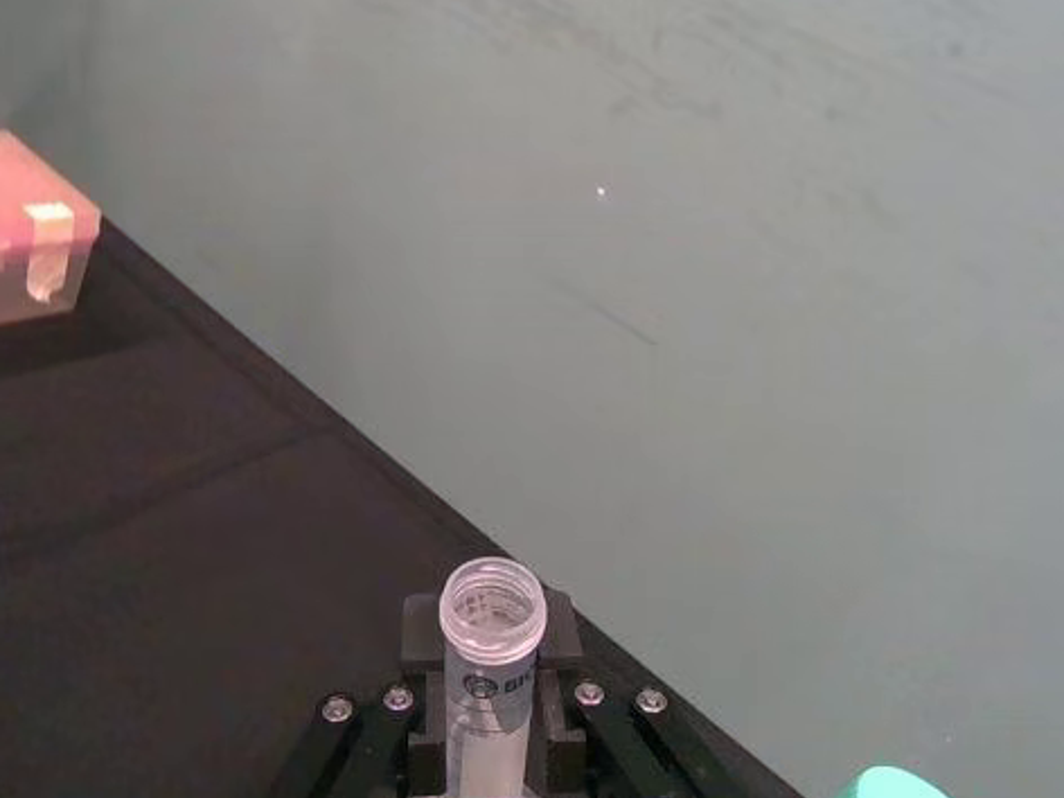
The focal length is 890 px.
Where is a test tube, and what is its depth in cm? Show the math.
Location: (492, 603)
Endpoints: (445, 679), (533, 679)
Apparent size = 533 − 445 = 88 px
Real size ≈ 1.4 cm
Depth = focal length × real size / apparent size = 890 × 1.4 / 88 = 14.2 cm
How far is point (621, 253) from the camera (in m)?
0.704
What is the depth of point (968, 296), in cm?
57.4
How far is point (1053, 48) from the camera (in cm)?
52.2
